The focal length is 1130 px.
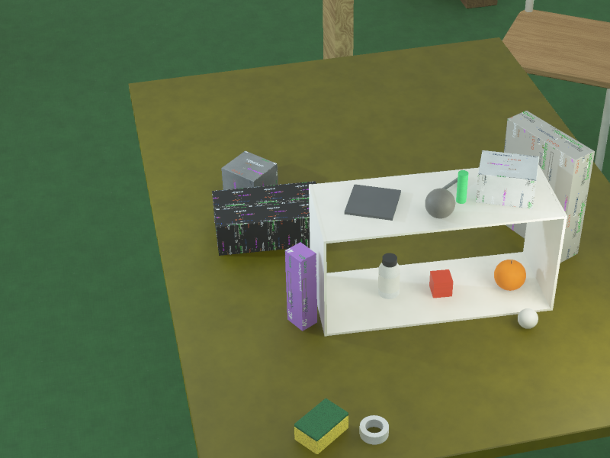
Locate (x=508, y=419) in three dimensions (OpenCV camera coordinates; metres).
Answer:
(0.367, 0.342, 2.025)

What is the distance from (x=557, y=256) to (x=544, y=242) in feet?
0.263

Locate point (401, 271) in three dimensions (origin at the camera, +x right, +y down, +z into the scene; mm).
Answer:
(201, 88, 2352)

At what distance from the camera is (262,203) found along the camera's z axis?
95.62 inches

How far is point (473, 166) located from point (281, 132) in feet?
1.589

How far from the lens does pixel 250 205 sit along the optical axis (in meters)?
2.423

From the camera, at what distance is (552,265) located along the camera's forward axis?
2.212 meters

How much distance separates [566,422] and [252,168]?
36.58 inches

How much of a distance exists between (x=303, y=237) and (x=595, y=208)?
66.5 centimetres

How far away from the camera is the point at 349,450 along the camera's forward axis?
1.974 metres

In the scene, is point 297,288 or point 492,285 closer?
point 297,288

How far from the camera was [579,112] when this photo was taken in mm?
4394

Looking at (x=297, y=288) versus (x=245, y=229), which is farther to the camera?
(x=245, y=229)

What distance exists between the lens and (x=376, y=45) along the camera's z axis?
15.931ft

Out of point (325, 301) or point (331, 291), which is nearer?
point (325, 301)

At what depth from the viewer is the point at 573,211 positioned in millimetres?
2299

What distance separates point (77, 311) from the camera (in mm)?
3523
